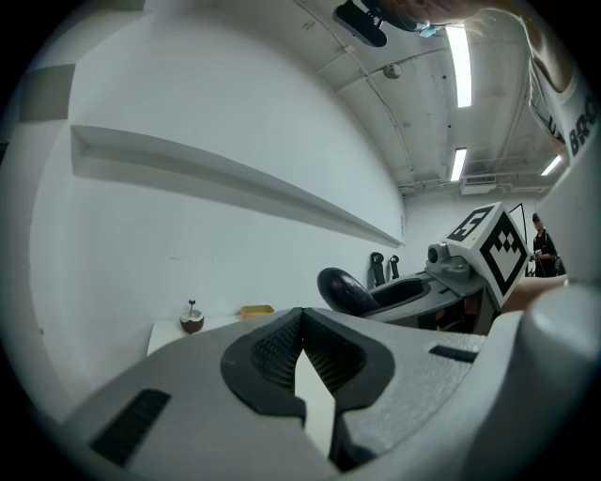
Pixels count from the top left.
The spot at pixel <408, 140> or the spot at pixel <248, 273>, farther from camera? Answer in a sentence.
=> The spot at pixel <408, 140> is further.
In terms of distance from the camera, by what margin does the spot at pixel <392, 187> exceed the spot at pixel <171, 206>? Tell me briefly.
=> by 2.270 m
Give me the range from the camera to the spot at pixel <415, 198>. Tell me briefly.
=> 3.622 m.
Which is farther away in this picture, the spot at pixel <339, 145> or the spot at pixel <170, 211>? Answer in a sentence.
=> The spot at pixel <339, 145> sits farther back.
